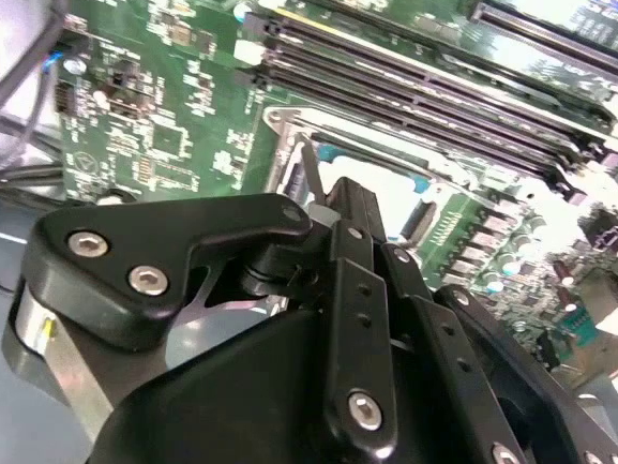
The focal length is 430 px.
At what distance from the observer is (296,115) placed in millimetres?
186

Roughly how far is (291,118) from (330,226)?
0.078m

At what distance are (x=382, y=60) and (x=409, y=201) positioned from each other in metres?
0.066

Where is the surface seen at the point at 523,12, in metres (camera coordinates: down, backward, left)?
(-0.080, -0.151, -0.078)

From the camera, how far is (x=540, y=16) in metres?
0.151

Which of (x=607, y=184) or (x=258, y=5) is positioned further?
(x=607, y=184)

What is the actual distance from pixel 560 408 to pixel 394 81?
5.18 inches

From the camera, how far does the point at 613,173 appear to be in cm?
18.9

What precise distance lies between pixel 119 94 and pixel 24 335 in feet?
0.429

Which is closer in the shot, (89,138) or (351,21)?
(351,21)

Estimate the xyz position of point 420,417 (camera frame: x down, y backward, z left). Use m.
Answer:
(0.034, -0.078, -0.021)

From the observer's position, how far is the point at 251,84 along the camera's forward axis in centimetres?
16.4

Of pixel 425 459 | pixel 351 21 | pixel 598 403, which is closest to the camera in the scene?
pixel 425 459

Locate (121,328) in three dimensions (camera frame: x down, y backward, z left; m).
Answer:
(0.016, -0.071, 0.031)

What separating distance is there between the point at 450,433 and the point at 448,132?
5.48 inches

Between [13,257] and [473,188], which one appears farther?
[13,257]

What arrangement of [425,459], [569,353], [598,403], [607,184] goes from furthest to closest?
[569,353] → [598,403] → [607,184] → [425,459]

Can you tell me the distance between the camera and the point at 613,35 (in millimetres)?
153

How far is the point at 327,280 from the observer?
0.321ft

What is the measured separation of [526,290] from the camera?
0.784 ft

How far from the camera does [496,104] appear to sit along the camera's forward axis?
6.85 inches

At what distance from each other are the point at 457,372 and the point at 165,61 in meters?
0.166

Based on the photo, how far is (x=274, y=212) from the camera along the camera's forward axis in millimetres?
112
